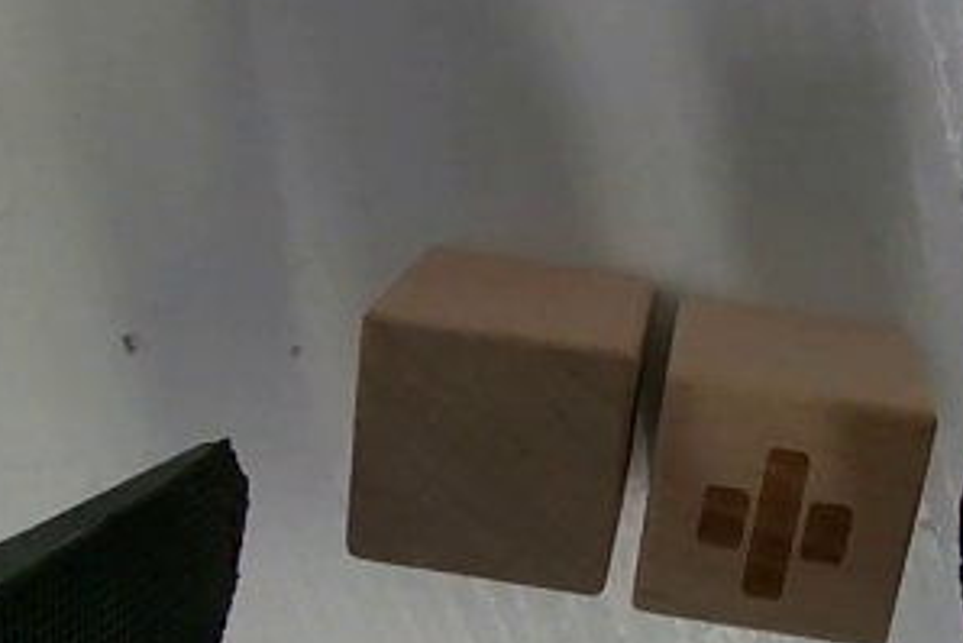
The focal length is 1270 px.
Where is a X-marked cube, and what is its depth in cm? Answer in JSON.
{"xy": [796, 424], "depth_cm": 13.7}
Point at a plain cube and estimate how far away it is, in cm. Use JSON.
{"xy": [502, 366], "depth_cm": 13.7}
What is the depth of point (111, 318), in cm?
17.0
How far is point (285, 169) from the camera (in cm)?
16.1
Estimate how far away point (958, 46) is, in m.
0.151
